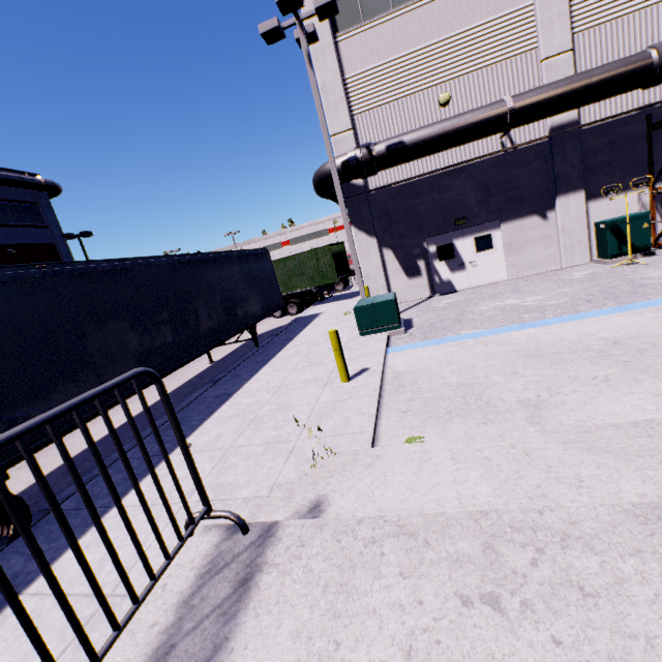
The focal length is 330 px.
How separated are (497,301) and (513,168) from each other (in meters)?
5.97

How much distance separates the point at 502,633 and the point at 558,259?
1578 centimetres

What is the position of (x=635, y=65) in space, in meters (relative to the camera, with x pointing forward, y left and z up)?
(10.36, -9.53, 8.30)

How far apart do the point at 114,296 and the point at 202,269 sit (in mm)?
3441

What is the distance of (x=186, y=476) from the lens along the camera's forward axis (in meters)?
5.14

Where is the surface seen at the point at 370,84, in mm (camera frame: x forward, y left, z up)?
(13273, -1597, 9893)

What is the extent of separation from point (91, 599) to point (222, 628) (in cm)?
325

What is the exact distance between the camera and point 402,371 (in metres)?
7.25

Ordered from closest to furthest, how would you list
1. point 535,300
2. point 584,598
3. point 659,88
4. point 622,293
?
point 584,598, point 622,293, point 535,300, point 659,88

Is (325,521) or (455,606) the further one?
(325,521)

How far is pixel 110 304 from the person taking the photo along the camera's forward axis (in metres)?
6.86

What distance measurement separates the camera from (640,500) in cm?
165

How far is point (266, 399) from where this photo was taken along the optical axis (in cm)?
742

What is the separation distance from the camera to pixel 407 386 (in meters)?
6.49

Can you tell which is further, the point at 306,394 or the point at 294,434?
the point at 306,394

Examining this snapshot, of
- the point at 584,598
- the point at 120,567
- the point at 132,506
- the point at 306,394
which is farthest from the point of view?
the point at 306,394

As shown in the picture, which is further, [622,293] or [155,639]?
[622,293]

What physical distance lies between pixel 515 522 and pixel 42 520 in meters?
6.54

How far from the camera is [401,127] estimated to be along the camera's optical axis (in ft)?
44.1

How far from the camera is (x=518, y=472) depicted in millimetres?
2375

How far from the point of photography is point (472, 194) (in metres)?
13.6

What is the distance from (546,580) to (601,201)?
53.2ft

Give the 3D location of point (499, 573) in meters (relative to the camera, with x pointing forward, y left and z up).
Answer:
(1.23, -0.62, -0.90)
